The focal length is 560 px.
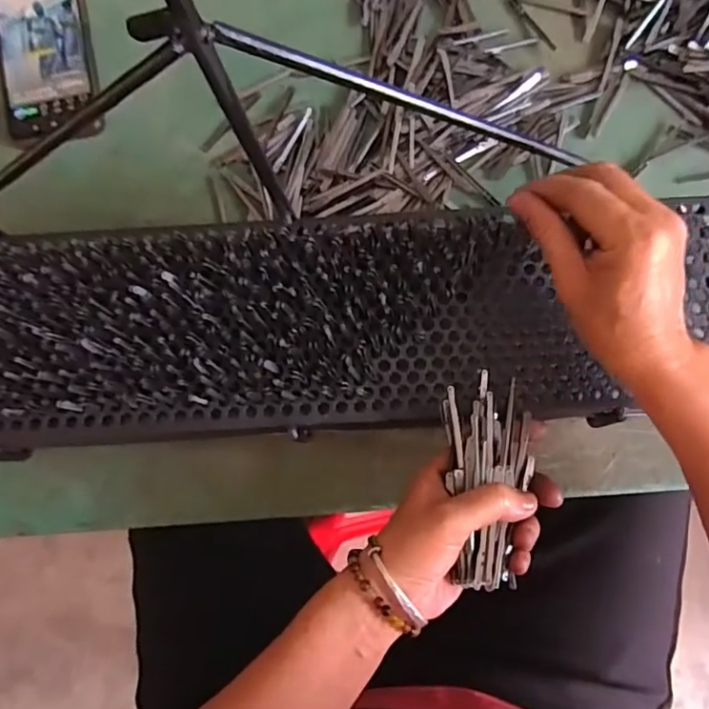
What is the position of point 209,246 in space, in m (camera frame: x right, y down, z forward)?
(-0.090, -0.067, 0.386)

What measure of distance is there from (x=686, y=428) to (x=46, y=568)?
1128 millimetres

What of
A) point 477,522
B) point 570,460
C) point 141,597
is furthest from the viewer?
point 141,597

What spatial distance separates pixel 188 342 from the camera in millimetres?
377

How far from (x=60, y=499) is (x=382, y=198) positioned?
33.9 cm

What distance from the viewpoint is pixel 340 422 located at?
14.46 inches

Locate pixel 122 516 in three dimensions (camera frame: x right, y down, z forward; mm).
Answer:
(-168, 123, 435)

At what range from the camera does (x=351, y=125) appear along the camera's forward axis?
0.482 m

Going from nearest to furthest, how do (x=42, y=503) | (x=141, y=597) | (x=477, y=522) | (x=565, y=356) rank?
(x=477, y=522) < (x=565, y=356) < (x=42, y=503) < (x=141, y=597)

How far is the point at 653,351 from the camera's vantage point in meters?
0.278

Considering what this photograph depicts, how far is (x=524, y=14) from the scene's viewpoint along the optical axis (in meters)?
0.484

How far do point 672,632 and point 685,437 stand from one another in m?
0.261

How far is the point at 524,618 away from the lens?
418 mm

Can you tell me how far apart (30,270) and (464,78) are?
13.92 inches

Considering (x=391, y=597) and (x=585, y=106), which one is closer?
(x=391, y=597)

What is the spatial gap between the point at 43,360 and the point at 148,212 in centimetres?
17.4

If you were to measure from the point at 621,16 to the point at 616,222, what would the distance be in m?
0.308

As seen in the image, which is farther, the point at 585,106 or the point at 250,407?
the point at 585,106

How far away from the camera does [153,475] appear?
1.454ft

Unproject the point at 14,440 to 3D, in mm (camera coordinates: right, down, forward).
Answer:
(-221, 61, 401)

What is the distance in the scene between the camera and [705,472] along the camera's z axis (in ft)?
0.905

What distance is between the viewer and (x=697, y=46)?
1.431 feet

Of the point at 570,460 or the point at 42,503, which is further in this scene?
the point at 42,503
